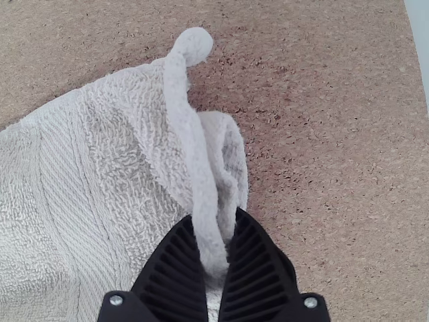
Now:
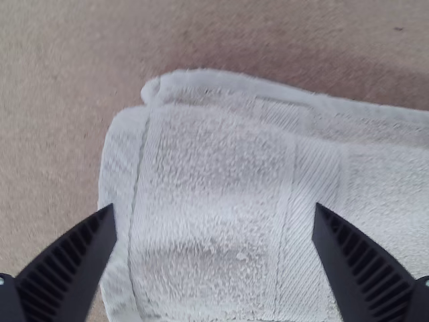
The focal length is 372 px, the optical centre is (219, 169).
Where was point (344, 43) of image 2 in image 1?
out of view
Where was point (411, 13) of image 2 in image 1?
out of view
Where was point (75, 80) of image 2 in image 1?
out of view
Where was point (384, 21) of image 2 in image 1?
out of view
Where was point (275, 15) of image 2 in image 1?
out of view
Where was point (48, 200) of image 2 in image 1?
out of view
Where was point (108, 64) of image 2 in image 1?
out of view
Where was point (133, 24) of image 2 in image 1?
out of view
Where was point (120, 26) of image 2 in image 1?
out of view
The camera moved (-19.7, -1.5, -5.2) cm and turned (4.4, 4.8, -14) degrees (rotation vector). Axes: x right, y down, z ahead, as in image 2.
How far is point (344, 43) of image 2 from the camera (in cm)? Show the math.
Same point in image 1: out of view, so can't triangulate
Estimated depth ≈ 18.1 cm
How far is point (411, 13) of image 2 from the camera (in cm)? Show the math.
Same point in image 1: out of view, so can't triangulate
Estimated depth ≈ 18.2 cm
